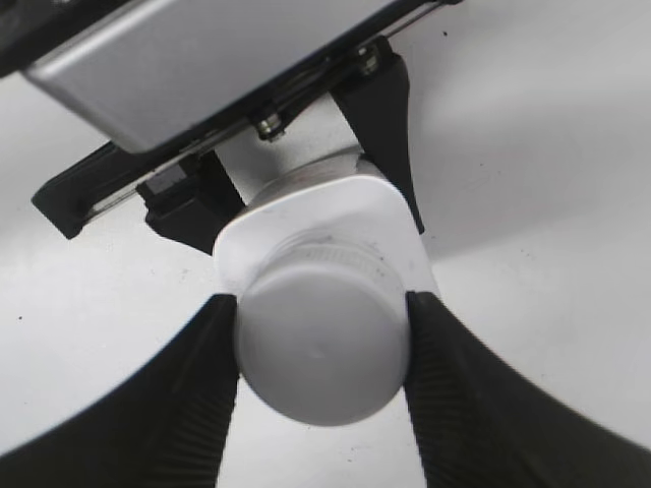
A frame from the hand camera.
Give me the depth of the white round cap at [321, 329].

It's 10.1cm away.

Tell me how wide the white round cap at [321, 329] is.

Looks like 3.6cm.

